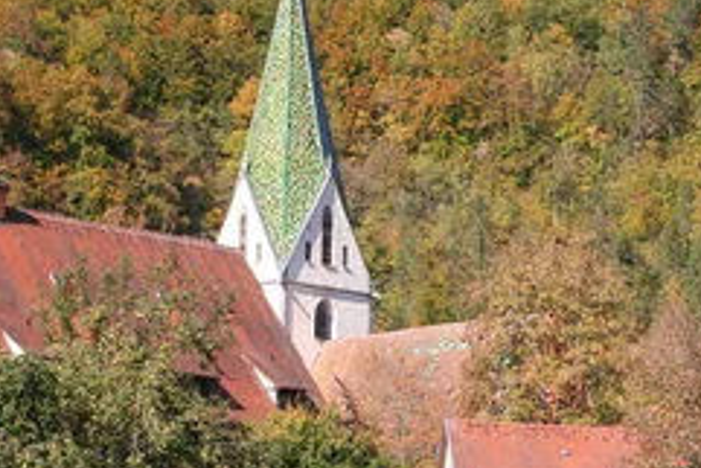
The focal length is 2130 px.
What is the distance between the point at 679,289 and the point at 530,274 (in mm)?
16541

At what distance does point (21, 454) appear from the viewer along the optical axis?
1027 inches

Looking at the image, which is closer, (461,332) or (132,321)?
(132,321)

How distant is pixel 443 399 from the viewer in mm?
60884

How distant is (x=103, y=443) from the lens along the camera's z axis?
90.7 feet

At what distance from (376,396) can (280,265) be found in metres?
8.37

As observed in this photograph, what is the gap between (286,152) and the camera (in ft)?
236

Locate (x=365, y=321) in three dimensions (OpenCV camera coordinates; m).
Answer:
(0.49, 2.94, 71.69)

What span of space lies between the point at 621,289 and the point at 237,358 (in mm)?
10385

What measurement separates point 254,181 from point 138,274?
57.2 feet

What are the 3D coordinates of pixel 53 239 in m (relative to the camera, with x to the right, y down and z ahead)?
(-7.40, 0.15, 53.68)

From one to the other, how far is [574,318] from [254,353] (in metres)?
8.92

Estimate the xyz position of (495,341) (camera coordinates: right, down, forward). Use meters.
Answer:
(3.74, 2.77, 54.67)

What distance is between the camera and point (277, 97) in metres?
73.4

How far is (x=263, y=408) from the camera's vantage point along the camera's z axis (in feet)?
180

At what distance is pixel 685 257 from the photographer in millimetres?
77709

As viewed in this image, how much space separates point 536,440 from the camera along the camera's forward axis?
145 ft

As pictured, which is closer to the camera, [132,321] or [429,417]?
[132,321]

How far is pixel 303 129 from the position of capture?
72.7m

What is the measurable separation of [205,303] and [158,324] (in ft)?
50.8
